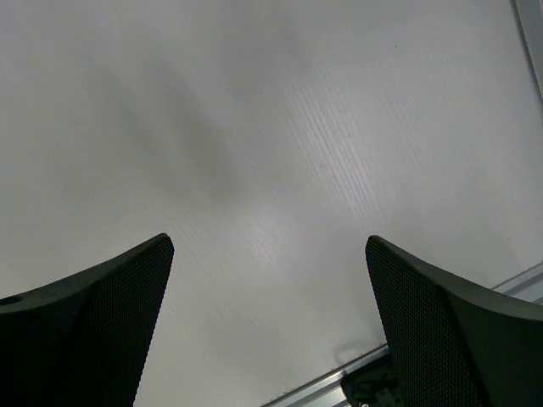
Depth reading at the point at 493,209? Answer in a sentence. The distance between the lens and the point at 493,209 is 34.6 cm.
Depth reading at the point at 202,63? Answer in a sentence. The distance between the lens and the point at 202,63 is 28.6 cm.
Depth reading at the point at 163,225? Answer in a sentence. The distance between the lens and the point at 163,225 is 31.4 cm.
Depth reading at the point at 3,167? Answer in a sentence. The distance between the lens and the point at 3,167 is 28.8 cm.
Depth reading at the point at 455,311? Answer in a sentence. The distance between the lens and the point at 455,311 is 7.9 cm.
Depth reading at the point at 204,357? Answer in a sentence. The distance between the lens and the point at 204,357 is 35.0 cm.
